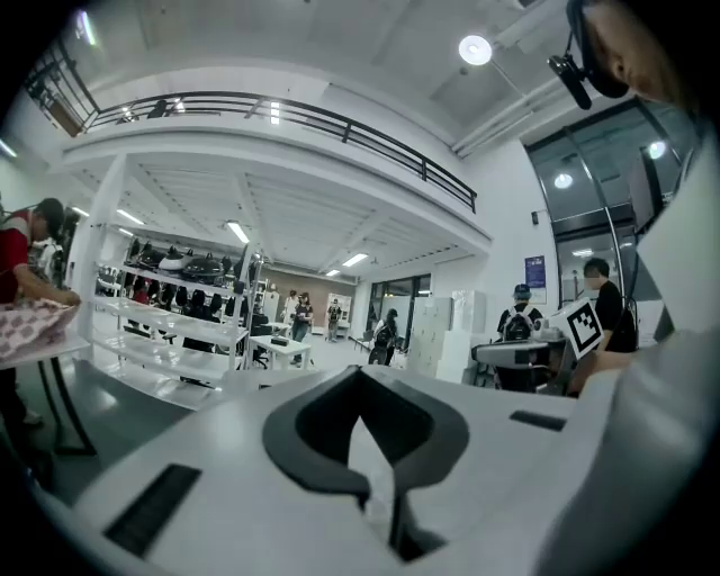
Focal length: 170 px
- measured depth of the surface at <461, 252> (feet): 10.0
- depth of the surface at <367, 197> (feet): 5.7
- the surface at <338, 228> camera range (feet): 10.5
- the surface at <429, 349> observed depth (feet): 9.8
- farther-by the surface at <488, 245> vs the surface at <212, 308> (feet): 3.1
- the surface at <367, 197> / the surface at <461, 252> distance (feet): 7.8
- distance between the surface at <251, 248> and the surface at <488, 245> (feet): 11.5
- estimated 3D distance, the surface at <212, 308> to the surface at <338, 228> (feet): 8.1
